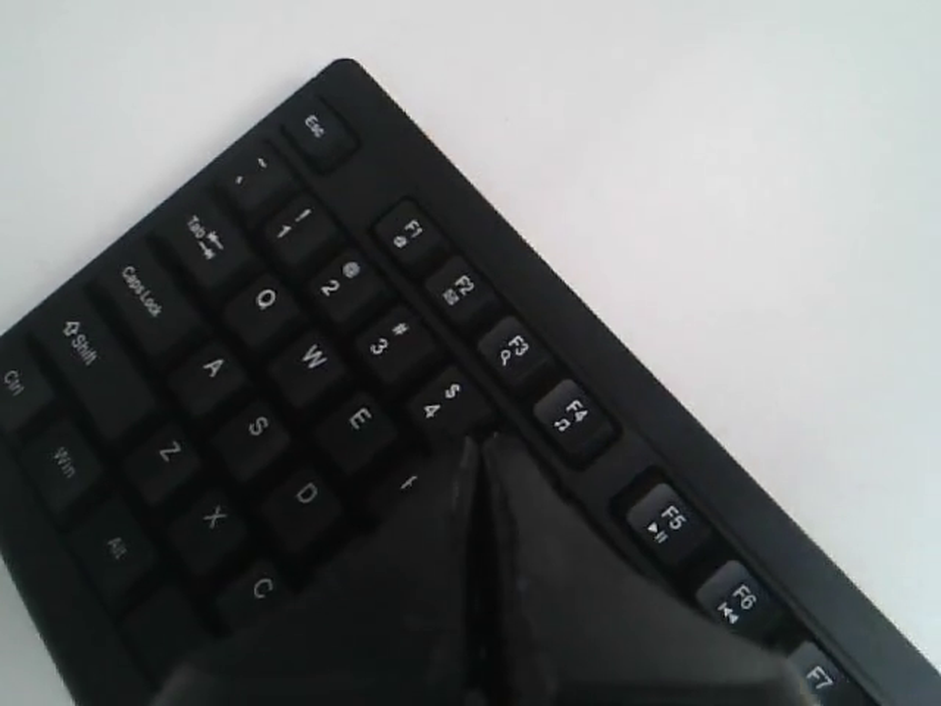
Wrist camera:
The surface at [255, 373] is 1.8 cm above the table.
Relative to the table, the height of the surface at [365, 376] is 1.9 cm.
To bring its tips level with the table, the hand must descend 5.1 cm.
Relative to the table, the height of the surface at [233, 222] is 1.8 cm.
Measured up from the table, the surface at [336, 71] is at 1.7 cm.
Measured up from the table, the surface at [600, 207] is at 0.0 cm.
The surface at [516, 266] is 2.0 cm above the table.
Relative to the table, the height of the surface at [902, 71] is 0.0 cm.
